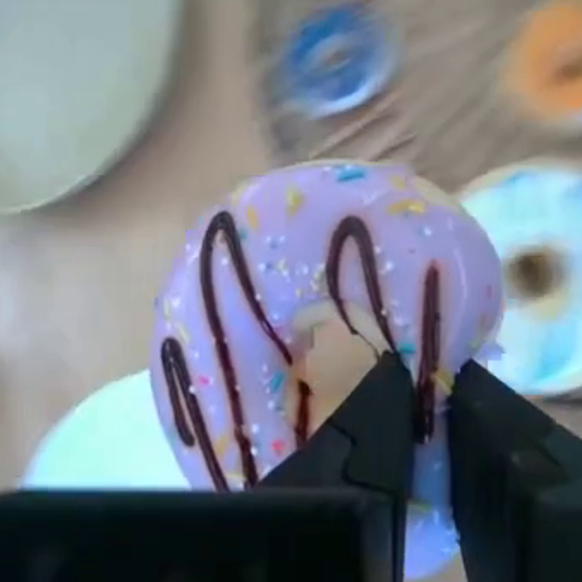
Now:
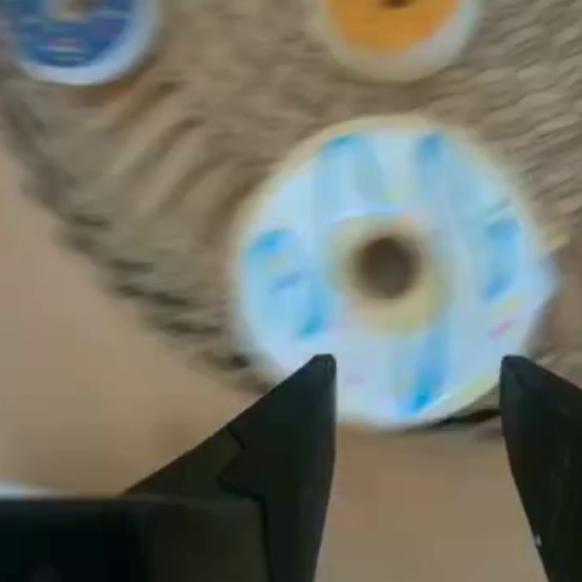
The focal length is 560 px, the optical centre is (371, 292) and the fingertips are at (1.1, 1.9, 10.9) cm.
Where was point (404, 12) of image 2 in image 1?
[577, 81]
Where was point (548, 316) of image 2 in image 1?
out of view
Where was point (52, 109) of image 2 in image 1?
[307, 126]
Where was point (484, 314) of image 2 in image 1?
out of view
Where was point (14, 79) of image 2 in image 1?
[284, 105]
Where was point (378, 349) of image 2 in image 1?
[524, 330]
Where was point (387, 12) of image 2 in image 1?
[563, 80]
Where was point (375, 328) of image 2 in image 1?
[524, 315]
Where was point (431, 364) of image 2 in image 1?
[553, 351]
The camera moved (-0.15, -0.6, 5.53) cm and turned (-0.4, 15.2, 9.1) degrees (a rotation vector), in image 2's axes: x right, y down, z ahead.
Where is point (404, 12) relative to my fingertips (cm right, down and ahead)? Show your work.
Same point in image 1: (577, 81)
Lens distortion: small
With the camera's turn undone = (577, 81) rotated by (0.4, -15.2, -9.1) degrees = (387, 70)
Parallax in y = 70 - 12 = 58 px
Pixels from centre = 70 - 292 = -222 px
Depth = (focal length × move down - pixels from centre × move ahead) / parallax = (560 × (-0.6) - (-222) × 5.53) / 58 = (-336 - (-1227.66)) / 58 = 891.66 / 58 = 15.4 cm
Right of the camera = (x - centre x) × depth / focal length = (404 - 371) × 15.4 / 560 = 0.9 cm
Down from the camera = (y - centre y) × depth / focal length = (12 - 292) × 15.4 / 560 = -7.7 cm
From the fingertips = (right, down, depth) - fingertips = (0.9, -7.7, 15.4) - (1.1, 1.9, 10.9) = (-0.2, -9.6, 4.5) cm
Would closing now pinch that exact spot? no
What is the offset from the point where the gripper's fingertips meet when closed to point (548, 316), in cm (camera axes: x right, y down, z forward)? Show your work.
Same point in image 1: out of view, so can't triangulate
Estimated depth ≈ 15.4 cm
Right of the camera = (x - centre x) × depth / focal length = (548 - 371) × 15.4 / 560 = 4.9 cm
Down from the camera = (y - centre y) × depth / focal length = (316 - 292) × 15.4 / 560 = 0.7 cm
From the fingertips = (right, down, depth) - fingertips = (4.9, 0.7, 15.4) - (1.1, 1.9, 10.9) = (3.8, -1.2, 4.5) cm
Would closing now pinch that exact spot? no
